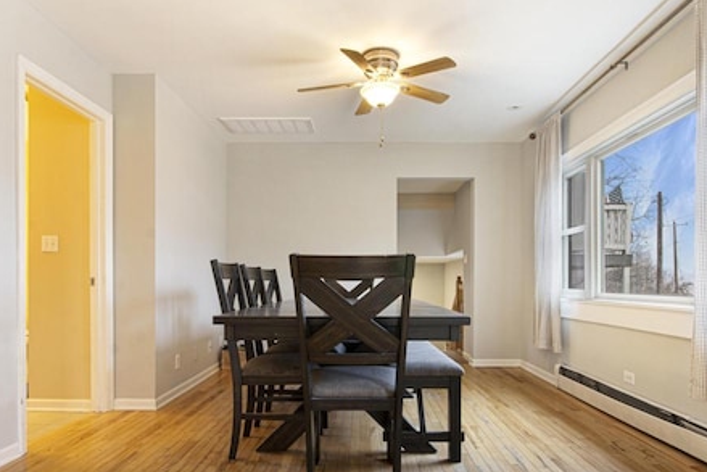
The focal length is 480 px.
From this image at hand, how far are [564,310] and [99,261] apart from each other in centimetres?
368

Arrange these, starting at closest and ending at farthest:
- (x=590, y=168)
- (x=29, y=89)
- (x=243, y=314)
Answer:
(x=243, y=314), (x=29, y=89), (x=590, y=168)

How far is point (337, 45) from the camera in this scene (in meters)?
3.17

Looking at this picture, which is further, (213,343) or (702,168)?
(213,343)

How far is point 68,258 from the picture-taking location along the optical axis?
3.36 metres

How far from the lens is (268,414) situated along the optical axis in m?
2.38

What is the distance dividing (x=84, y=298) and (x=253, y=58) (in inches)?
79.6

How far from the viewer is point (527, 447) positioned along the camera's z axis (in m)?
2.53

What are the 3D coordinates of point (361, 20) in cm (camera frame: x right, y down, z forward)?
(5, -122, 286)

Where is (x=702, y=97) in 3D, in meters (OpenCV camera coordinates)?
(1.66, -0.65, 2.36)

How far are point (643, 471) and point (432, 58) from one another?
2737 millimetres

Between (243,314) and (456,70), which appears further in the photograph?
(456,70)

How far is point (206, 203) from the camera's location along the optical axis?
4683mm

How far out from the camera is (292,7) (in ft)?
8.93

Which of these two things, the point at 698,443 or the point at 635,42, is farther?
the point at 635,42

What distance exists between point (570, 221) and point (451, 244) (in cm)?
230

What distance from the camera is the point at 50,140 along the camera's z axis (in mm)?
3407

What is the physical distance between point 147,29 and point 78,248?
1.53 m

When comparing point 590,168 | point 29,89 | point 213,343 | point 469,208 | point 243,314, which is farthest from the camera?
point 469,208

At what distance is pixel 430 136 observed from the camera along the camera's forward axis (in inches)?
202

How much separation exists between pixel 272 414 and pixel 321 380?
60 centimetres

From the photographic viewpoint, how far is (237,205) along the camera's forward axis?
5.34 metres

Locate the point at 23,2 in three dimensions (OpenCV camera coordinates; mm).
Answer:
(-1737, -1217, 2640)
